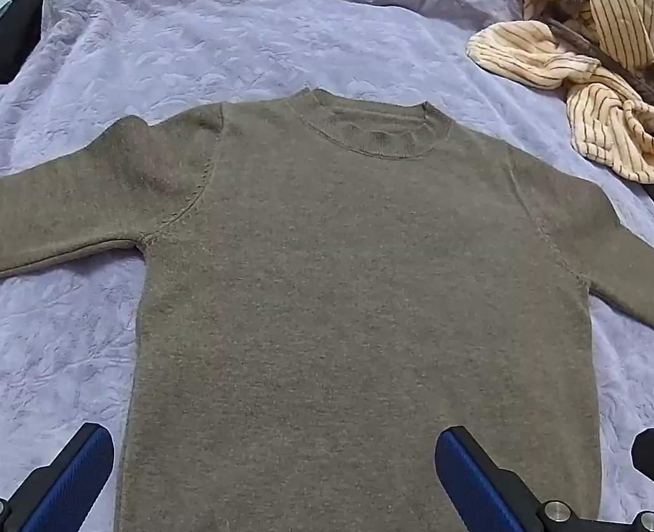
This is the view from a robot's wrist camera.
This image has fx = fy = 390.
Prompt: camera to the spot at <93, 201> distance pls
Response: Looking through the camera, the spot at <93, 201> is about 305 mm away.

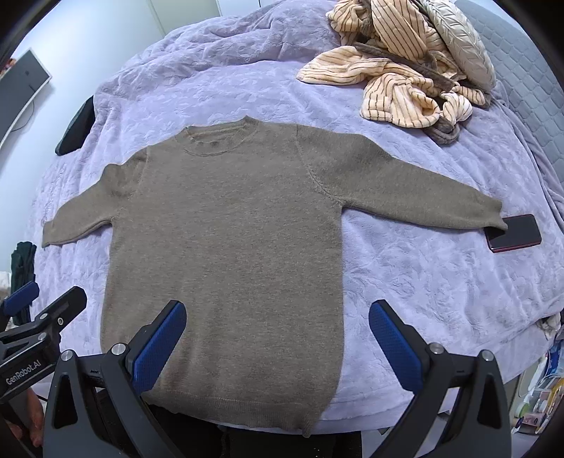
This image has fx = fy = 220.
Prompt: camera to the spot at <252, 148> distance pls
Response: Looking through the camera, the spot at <252, 148> is about 351 mm away.

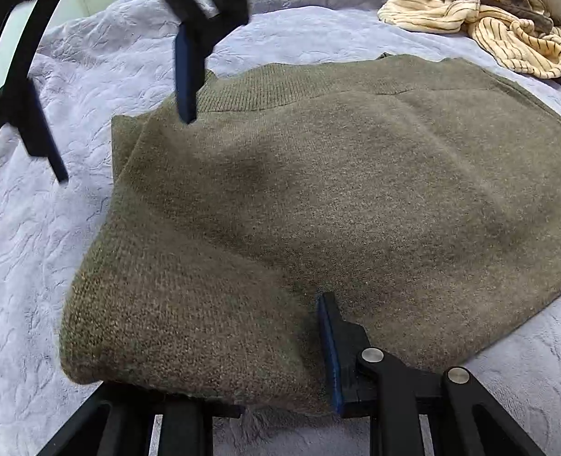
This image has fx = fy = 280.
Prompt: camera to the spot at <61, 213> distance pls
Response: Looking through the camera, the spot at <61, 213> is about 168 mm away.

